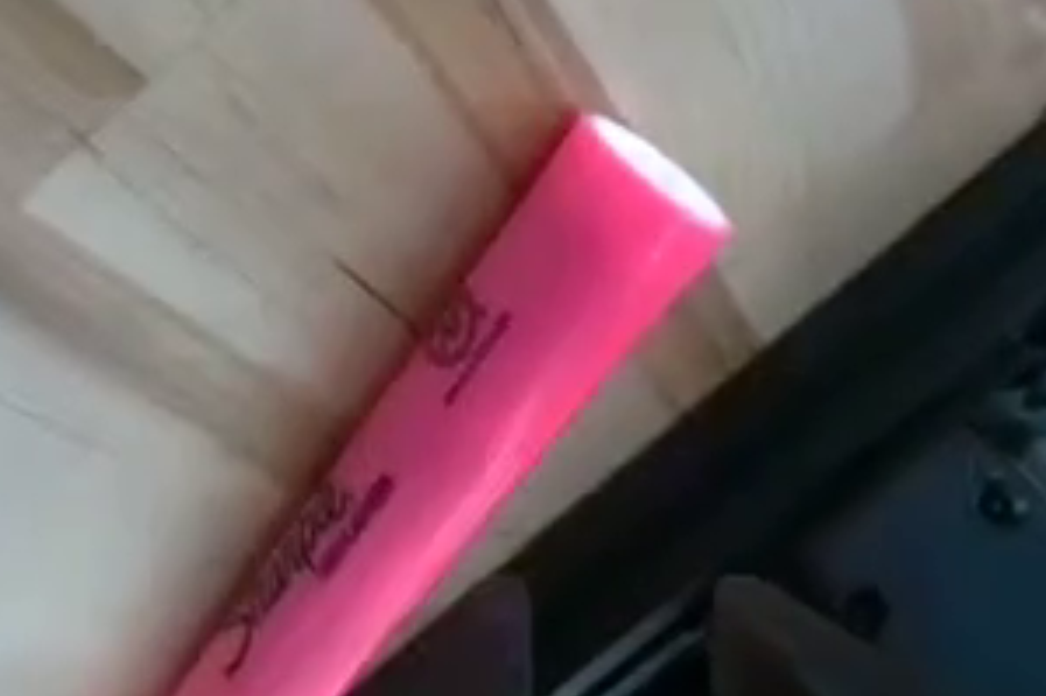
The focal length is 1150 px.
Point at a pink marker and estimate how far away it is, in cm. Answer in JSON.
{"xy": [617, 229], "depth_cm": 10.0}
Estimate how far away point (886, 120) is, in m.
0.129
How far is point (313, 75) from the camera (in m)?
0.089
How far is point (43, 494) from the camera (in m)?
0.106
